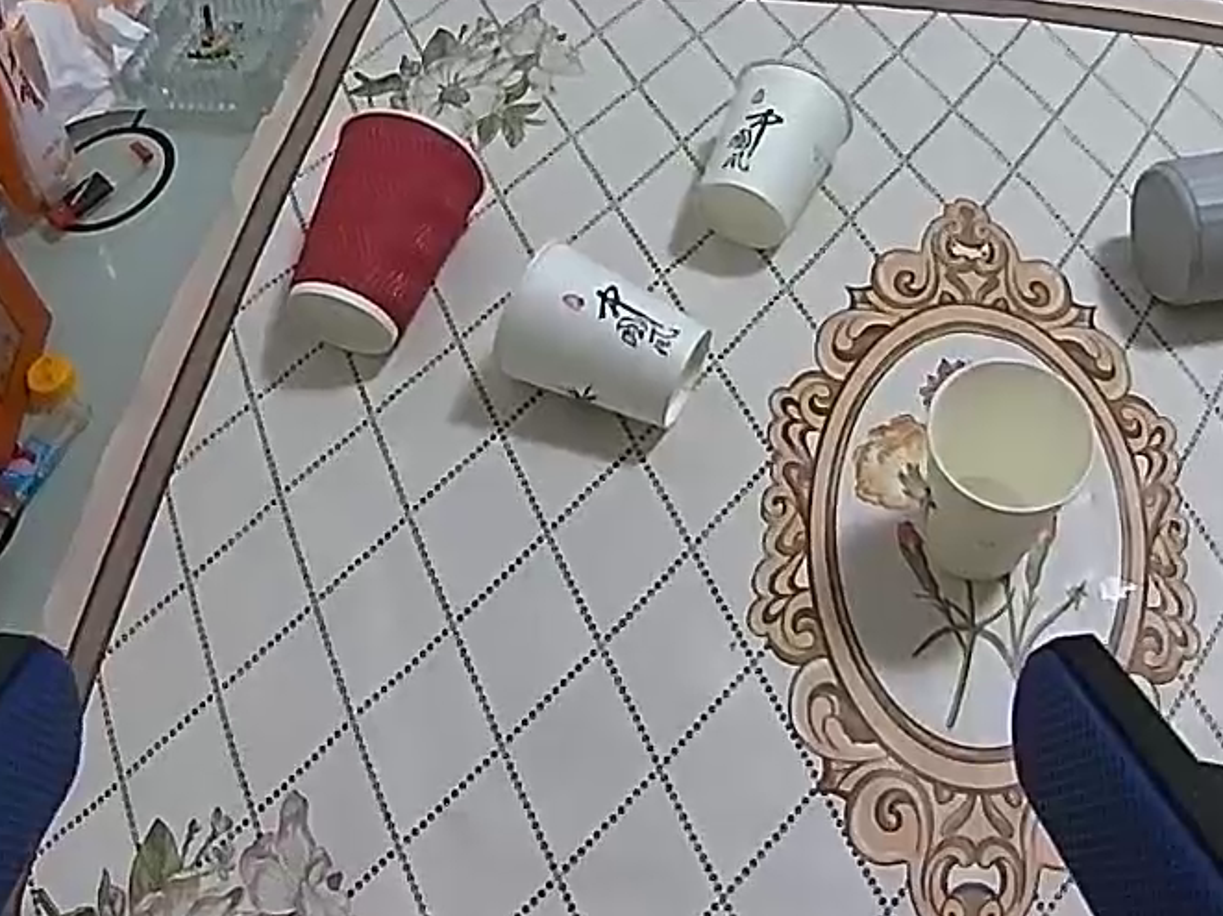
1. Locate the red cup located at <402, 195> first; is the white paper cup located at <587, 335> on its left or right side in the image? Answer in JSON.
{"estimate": "right"}
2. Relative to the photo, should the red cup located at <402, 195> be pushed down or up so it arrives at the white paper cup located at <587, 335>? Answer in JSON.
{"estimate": "down"}
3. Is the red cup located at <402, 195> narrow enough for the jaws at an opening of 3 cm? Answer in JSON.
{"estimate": false}
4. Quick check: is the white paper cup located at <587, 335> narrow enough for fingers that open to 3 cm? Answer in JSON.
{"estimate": false}
